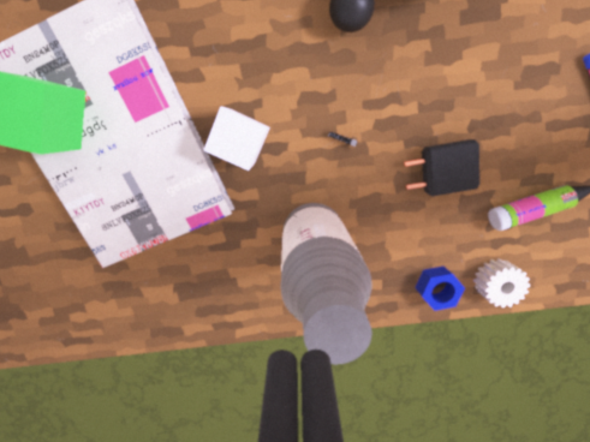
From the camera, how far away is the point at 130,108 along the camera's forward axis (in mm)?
244

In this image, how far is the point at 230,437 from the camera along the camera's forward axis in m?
1.457

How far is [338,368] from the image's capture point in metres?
1.370

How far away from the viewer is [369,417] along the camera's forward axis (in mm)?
1442

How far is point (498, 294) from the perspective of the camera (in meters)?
0.289

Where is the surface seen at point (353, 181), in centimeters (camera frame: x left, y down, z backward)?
(-4.9, -3.3, -27.9)

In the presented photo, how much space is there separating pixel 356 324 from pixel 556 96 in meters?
0.257

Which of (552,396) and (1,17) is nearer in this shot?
(1,17)

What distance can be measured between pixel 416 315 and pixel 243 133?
227 mm

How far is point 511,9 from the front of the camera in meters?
0.246

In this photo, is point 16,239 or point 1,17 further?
point 16,239

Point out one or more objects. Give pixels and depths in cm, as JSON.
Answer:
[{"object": "bottle", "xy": [326, 282], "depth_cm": 16.4}, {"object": "book", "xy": [125, 129], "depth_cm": 24.8}, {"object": "block", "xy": [236, 138], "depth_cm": 22.5}, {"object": "bolt", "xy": [344, 139], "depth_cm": 26.4}, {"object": "plug", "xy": [448, 167], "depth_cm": 26.2}, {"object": "ball", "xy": [351, 7], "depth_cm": 21.7}]

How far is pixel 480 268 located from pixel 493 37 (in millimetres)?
187

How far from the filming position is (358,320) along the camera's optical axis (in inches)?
5.75

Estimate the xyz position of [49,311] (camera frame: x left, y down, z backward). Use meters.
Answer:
(0.225, 0.083, -0.306)

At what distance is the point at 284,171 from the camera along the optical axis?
0.902 ft

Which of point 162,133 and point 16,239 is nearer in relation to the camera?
point 162,133

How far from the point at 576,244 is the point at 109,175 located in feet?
1.305
